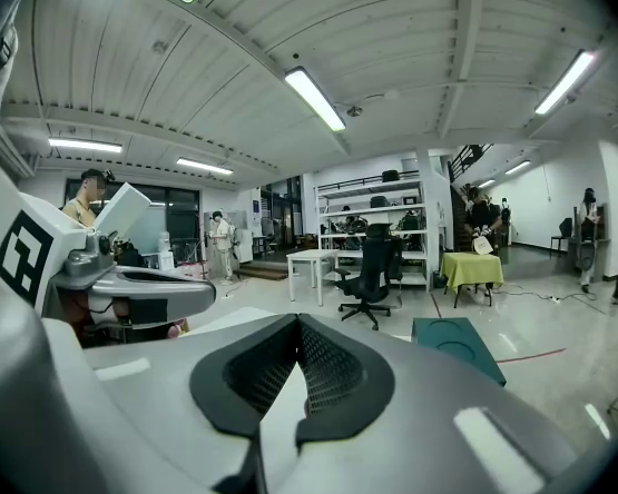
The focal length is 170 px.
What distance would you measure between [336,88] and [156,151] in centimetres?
345.5

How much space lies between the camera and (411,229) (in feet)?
8.578

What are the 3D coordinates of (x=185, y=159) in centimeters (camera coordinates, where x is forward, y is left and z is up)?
(237.3, 223.4, 156.3)

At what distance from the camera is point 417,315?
72.48 inches

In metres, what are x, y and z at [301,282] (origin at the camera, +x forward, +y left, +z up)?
(3.615, 0.166, -0.762)

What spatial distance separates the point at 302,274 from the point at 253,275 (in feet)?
4.195

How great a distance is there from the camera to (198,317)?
210.9cm

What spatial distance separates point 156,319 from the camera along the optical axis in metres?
0.091

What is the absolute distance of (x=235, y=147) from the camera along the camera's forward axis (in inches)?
111.40

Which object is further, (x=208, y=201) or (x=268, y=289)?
(x=208, y=201)

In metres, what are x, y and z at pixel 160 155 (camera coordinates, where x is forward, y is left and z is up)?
(2.442, 3.036, 1.853)

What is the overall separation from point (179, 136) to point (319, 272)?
3.133 metres

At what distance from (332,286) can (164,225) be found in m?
4.546

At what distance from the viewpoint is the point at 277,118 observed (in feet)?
7.017

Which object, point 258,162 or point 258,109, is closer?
point 258,109

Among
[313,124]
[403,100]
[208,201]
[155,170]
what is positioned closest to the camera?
[403,100]

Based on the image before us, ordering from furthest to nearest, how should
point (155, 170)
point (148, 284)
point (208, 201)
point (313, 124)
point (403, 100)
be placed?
1. point (208, 201)
2. point (155, 170)
3. point (313, 124)
4. point (403, 100)
5. point (148, 284)

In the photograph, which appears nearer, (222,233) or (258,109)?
(258,109)

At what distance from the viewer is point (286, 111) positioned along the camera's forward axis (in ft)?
6.578

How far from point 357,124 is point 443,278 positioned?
2.970 m

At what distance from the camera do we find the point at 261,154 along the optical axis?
10.803ft

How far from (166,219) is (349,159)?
492.0 centimetres

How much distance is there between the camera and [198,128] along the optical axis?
1993 millimetres
